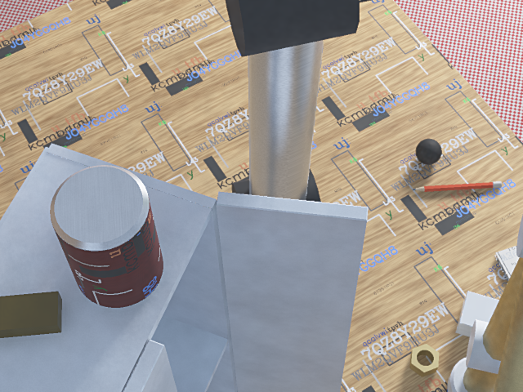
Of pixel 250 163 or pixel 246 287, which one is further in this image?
pixel 250 163

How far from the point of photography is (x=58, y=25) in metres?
1.733

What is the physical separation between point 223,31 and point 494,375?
0.804 m

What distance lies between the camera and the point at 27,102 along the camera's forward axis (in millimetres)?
1645

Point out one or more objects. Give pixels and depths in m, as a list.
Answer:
- can (108, 235): 0.693 m
- ball (428, 151): 1.532 m

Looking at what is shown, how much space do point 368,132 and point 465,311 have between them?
1.200 ft

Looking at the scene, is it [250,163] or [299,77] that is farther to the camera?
[250,163]

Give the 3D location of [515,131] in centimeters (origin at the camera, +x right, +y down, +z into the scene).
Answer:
(68.3, -17.3, 256.5)

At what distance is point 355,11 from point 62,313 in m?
0.379

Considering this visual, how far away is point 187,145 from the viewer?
1.593 m

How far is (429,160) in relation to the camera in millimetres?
1537

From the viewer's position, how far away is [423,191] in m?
1.533

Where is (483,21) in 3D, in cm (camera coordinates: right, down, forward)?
(64.4, -50.7, 276.6)

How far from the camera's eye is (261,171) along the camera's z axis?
1177 millimetres

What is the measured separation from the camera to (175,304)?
41.63 inches

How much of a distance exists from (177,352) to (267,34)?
39.7 centimetres

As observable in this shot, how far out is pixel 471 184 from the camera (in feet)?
5.027

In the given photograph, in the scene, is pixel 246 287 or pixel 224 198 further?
pixel 246 287
